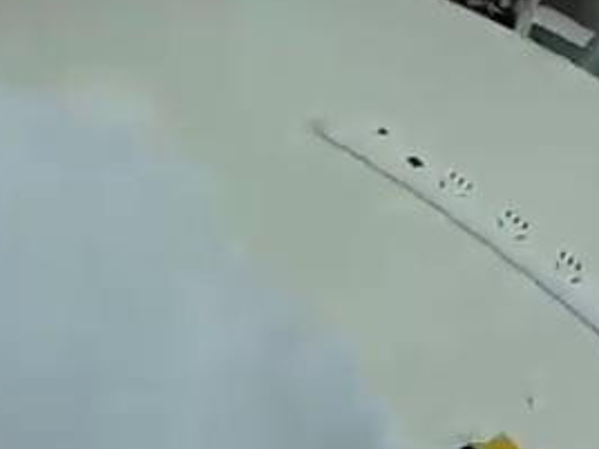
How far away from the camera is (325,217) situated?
0.232 metres

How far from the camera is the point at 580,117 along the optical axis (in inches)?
17.98

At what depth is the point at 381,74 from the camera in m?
0.391

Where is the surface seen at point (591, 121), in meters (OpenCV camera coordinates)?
(0.341, -0.116, 0.457)

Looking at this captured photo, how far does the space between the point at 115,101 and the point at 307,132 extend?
126 mm

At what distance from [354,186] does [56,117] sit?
0.185m

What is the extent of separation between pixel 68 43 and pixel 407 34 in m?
0.371

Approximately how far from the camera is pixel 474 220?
25.8 cm

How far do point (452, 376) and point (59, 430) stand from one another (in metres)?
0.148

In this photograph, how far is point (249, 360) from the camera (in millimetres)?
164

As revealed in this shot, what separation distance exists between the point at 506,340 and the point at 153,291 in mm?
157

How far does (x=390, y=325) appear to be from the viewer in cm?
19.1

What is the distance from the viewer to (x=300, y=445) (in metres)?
0.144

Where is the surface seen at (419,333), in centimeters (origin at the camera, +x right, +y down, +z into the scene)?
(5.1, 4.5, 19.0)

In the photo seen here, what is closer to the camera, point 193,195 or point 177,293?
point 177,293

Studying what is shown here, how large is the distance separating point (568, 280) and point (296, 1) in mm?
455

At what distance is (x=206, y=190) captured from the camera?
0.758ft

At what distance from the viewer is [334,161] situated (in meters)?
0.273

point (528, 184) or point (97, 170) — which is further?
point (528, 184)

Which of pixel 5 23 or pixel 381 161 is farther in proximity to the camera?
pixel 5 23

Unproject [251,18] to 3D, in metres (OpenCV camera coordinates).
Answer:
(-0.042, -0.211, 0.451)

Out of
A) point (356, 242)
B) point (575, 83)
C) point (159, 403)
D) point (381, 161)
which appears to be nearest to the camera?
point (159, 403)

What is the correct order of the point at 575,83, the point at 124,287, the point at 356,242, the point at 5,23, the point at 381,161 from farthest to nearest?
the point at 575,83
the point at 5,23
the point at 381,161
the point at 356,242
the point at 124,287
